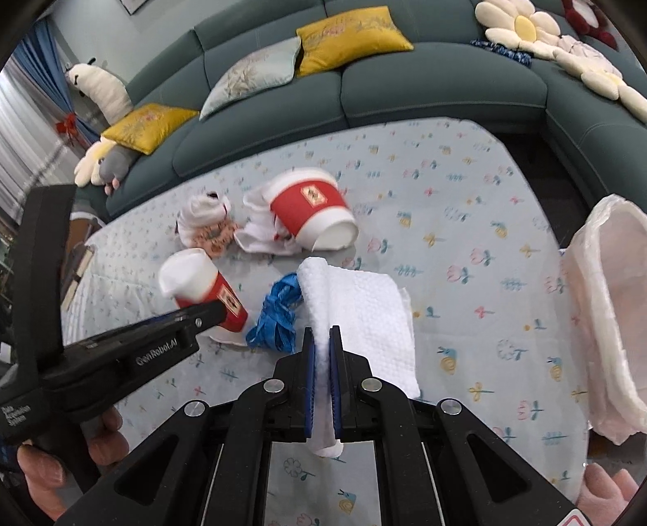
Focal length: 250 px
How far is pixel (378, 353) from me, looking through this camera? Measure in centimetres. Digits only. 13.6
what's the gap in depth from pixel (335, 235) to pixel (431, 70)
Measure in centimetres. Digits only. 31.7
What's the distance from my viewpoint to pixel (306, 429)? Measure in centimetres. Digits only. 6.1
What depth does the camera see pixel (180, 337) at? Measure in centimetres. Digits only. 10.4
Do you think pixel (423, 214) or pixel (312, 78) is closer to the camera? pixel (423, 214)
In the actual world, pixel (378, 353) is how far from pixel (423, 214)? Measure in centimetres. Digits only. 16.1
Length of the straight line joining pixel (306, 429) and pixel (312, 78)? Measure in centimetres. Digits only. 95.5
